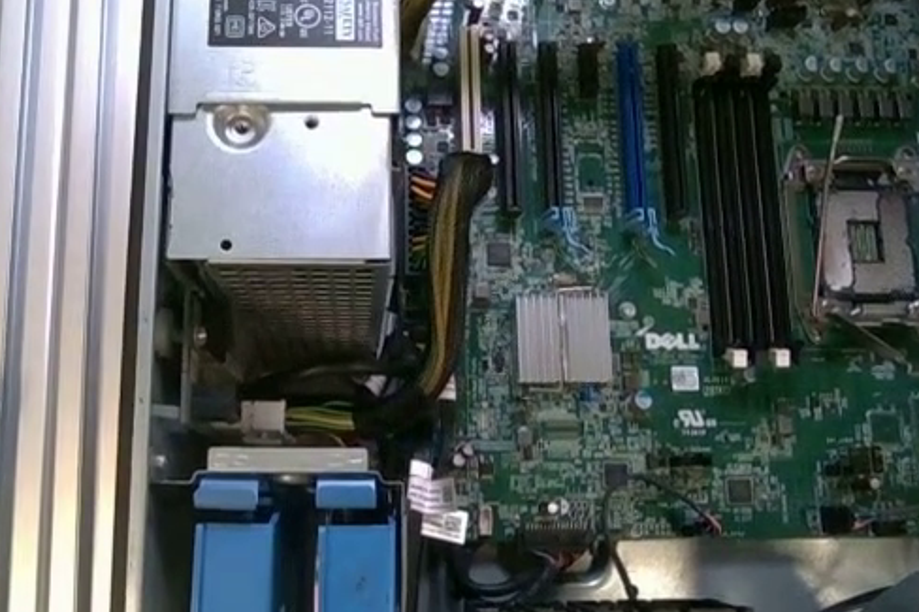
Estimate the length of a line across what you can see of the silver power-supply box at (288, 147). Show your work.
Real size ~ 6.2 cm
Opposite edges: (170, 145), (390, 150)
Apparent size = sqrt((390 - 170)**2 + (150 - 145)**2) = 220 px
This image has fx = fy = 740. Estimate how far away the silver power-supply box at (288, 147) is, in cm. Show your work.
Distance = focal length * real size / apparent size = 740 * 6.2 / 220 = 20.9 cm
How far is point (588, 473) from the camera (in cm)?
34.1
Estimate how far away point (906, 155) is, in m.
0.370
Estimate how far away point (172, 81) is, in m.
0.209
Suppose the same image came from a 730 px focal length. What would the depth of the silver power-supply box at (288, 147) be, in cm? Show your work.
Distance = focal length * real size / apparent size = 730 * 6.2 / 220 = 20.6 cm
